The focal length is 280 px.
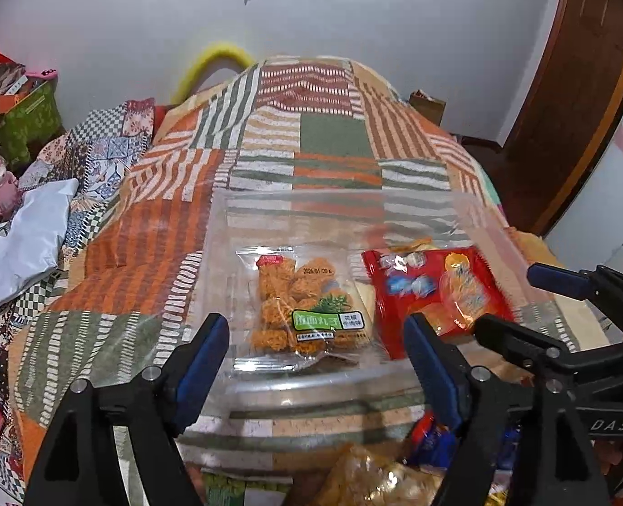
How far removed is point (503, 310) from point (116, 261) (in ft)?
1.27

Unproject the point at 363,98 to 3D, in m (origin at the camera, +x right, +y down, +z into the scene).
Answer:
(0.097, -0.295, 0.468)

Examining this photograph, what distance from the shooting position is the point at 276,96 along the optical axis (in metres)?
0.43

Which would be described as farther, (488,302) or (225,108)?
(225,108)

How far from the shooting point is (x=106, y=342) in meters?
0.18

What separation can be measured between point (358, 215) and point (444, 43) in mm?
1645

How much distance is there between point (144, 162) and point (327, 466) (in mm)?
475

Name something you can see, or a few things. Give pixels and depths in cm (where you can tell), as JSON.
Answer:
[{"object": "clear plastic bin", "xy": [476, 215]}, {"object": "red snack bag", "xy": [435, 292], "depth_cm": 19.5}, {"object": "striped patchwork blanket", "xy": [326, 133], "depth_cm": 40.5}, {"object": "golden crinkly packet", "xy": [376, 492]}]

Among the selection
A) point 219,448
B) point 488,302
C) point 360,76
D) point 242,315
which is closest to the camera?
point 219,448

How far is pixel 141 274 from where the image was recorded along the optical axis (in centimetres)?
23.2

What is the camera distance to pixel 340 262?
277 millimetres

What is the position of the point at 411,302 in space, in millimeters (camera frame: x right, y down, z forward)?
(71, 36, 190)

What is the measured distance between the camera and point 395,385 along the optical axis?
18.9 cm

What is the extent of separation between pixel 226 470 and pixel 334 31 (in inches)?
62.71

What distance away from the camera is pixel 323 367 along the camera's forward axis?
13.5 cm

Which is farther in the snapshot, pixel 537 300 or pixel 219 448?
pixel 537 300

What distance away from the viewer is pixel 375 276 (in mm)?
213

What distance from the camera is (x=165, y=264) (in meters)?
0.25
